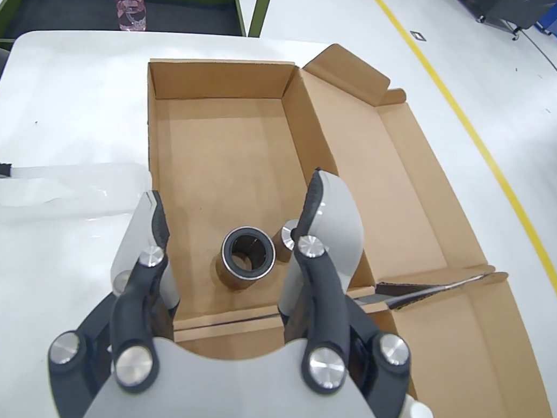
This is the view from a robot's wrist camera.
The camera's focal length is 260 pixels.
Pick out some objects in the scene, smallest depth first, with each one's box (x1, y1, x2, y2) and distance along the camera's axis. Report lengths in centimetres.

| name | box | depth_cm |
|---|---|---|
| small silver cylinder | [272, 219, 298, 263] | 27.1 |
| small silver cylinder | [215, 227, 276, 291] | 28.3 |
| brown cardboard box | [149, 45, 487, 319] | 37.0 |

